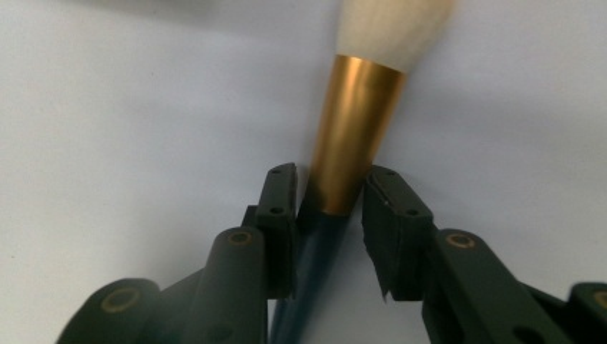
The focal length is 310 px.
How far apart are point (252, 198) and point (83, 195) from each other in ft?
0.230

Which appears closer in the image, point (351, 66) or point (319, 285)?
point (351, 66)

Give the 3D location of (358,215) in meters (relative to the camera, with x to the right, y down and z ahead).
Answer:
(0.017, 0.014, 0.096)

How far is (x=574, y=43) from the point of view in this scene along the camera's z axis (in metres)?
0.092

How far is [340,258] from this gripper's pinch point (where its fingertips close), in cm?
2.8

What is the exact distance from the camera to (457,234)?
68mm

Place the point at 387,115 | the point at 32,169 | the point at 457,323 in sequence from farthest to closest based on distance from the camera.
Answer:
1. the point at 32,169
2. the point at 387,115
3. the point at 457,323

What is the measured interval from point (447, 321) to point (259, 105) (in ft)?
0.271

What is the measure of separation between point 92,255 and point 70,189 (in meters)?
0.029

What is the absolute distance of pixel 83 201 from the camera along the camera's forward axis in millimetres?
125

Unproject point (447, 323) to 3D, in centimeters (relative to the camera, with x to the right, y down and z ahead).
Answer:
(2.8, 3.0, 6.1)

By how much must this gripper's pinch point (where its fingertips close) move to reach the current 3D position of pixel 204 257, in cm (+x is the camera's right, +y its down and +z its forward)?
(-4.9, 2.8, 1.3)

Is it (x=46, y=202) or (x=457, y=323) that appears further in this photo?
(x=46, y=202)

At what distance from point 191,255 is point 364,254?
0.069 meters

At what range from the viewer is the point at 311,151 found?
11.0 centimetres

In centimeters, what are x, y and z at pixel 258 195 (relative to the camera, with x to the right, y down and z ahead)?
(-1.7, 0.9, 11.6)

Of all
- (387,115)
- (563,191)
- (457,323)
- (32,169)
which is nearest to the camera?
(457,323)

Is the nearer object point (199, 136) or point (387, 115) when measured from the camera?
point (387, 115)

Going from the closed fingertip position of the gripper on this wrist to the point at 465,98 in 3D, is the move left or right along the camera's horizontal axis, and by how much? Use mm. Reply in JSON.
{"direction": "right", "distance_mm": 44}

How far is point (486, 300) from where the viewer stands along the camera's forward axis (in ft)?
0.167

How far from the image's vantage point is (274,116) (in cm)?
10.8

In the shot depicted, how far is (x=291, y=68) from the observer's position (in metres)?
0.103

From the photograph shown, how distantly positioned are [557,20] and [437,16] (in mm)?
36

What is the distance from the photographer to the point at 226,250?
0.063 meters

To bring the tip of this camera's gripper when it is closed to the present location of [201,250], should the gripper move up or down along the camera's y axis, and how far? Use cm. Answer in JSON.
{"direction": "down", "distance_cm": 2.5}

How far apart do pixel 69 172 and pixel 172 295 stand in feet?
0.305

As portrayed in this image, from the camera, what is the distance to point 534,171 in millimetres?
102
